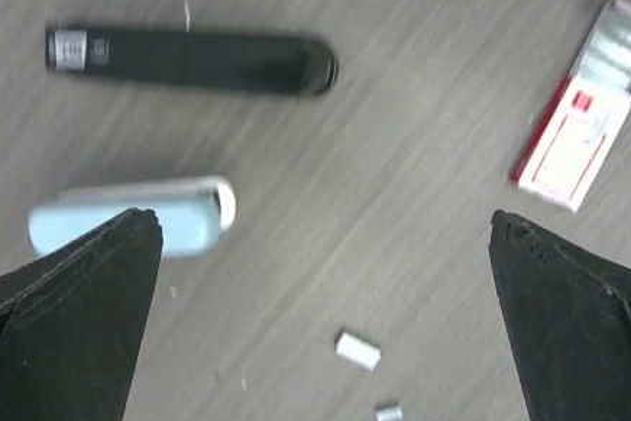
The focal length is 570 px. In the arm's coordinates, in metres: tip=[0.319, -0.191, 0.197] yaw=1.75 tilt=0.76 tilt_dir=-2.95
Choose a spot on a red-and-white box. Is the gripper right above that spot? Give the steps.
Red-and-white box: pixel (589, 107)
Where the gripper would land: (330, 144)
Gap right in the image: about 0.145 m
Gap up in the image: about 0.021 m
Image right, in the arm's axes = (cos(yaw), sin(yaw)) = (cos(1.75), sin(1.75)) = (-0.178, 0.984)
Image up, in the arm's axes = (-sin(yaw), cos(yaw)) = (-0.984, -0.178)
Move = gap right * image right + gap up * image up = 0.145 * (-0.178, 0.984) + 0.021 * (-0.984, -0.178) = (-0.046, 0.139) m
New position = tip + move = (0.319, -0.191) + (-0.046, 0.139) = (0.273, -0.052) m
Distance to move = sqrt((-0.046)^2 + 0.139^2) = 0.146 m
Lined up (within 0.02 m)? 0.146 >= 0.02, so no
